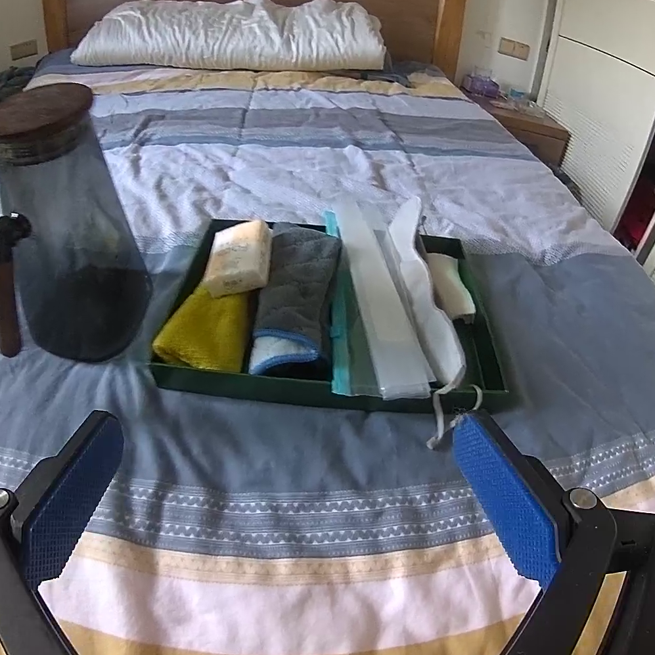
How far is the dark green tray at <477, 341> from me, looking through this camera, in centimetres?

36.8 cm

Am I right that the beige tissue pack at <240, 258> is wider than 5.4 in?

no

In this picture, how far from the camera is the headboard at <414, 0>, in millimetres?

1276 mm

